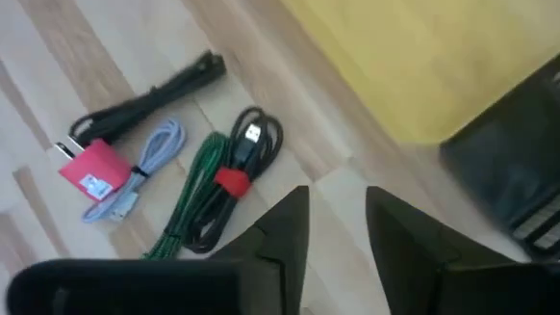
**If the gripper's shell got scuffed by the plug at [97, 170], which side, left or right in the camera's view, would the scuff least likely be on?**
Right.

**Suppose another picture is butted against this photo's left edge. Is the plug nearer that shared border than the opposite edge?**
Yes.

